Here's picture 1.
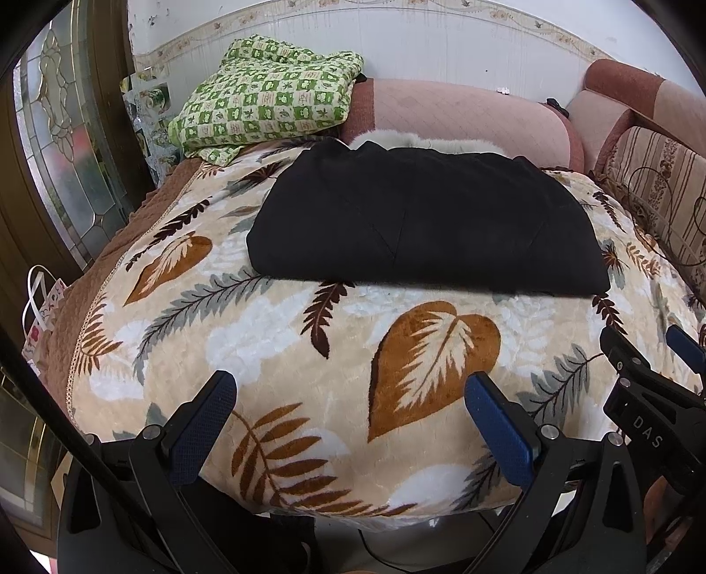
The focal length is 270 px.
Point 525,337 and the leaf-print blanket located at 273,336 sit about 10.3 inches from each other.
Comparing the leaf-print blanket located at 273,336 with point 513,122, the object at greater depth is point 513,122.
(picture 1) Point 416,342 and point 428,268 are 3.0 inches apart.
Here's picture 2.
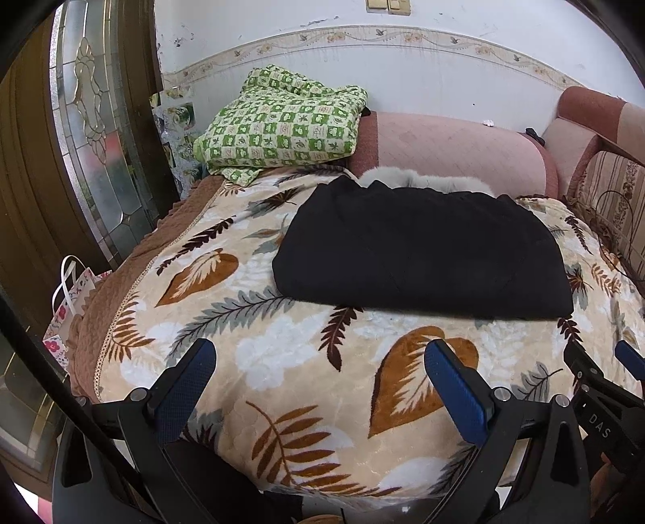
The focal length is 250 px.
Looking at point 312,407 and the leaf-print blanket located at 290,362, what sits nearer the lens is point 312,407.
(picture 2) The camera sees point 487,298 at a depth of 10.4 inches.
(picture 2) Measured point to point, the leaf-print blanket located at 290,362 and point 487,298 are 10.1 inches apart.
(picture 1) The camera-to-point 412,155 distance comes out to 13.0 inches.
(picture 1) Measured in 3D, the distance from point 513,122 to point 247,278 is 31.3 inches.
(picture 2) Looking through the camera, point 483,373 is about 9.0 inches away.
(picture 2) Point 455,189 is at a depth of 18.3 inches.
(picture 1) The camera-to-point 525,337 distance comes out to 9.6 inches.
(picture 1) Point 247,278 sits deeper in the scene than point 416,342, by 2.5 inches.
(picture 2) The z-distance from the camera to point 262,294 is 14.2 inches.
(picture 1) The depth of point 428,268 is 10.6 inches.
